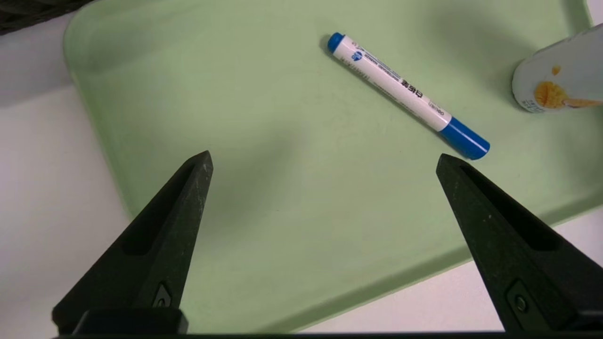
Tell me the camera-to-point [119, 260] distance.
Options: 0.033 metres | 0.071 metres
0.071 metres
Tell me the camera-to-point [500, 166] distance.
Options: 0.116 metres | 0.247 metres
0.247 metres
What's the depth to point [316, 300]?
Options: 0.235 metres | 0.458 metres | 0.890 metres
0.235 metres
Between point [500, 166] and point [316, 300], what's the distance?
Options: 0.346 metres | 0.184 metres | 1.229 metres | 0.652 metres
0.184 metres
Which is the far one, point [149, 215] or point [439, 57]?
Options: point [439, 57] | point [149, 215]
point [439, 57]
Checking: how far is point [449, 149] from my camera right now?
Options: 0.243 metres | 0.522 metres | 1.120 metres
0.243 metres
